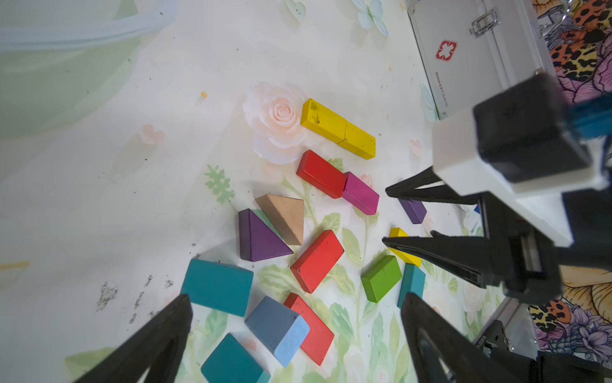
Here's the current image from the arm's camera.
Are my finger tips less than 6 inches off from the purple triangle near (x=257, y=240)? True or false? True.
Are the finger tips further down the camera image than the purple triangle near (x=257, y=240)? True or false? True.
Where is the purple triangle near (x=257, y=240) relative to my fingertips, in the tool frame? 1.4 inches left; 1.3 inches down; 3.1 inches forward.
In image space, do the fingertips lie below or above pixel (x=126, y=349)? Above.
